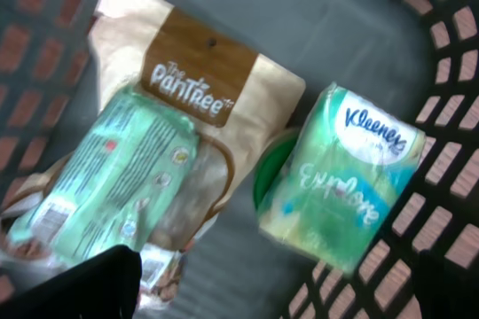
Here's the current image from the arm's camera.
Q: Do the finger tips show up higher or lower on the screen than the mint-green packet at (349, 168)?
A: Lower.
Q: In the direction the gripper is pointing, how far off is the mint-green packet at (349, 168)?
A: 1.6 in.
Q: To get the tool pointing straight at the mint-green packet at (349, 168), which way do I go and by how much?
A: 1.3 in to the right, 0.5 in up.
